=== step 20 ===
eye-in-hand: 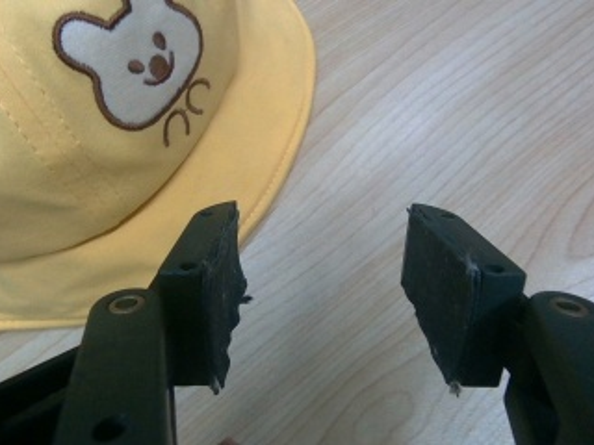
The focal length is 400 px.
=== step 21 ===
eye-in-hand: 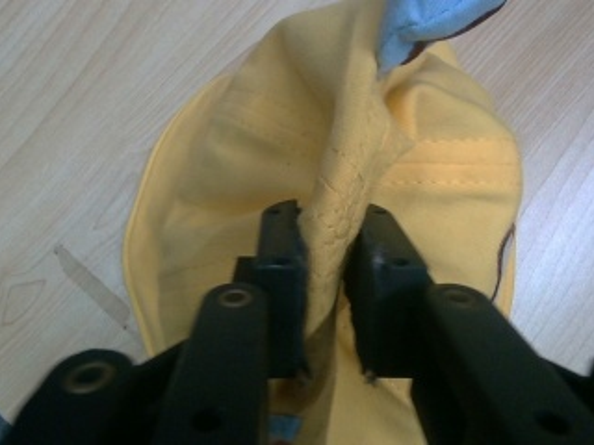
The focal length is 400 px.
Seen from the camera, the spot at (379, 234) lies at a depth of 8.9 cm.
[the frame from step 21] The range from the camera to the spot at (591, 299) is 19.4 cm.
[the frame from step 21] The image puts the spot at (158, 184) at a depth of 20.6 cm.
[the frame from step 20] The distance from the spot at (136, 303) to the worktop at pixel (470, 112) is 17.3 cm.
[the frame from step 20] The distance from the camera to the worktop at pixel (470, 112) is 18.8 cm.
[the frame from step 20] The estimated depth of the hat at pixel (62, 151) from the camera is 11.6 cm.
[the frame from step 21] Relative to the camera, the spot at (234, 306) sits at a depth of 7.0 cm.
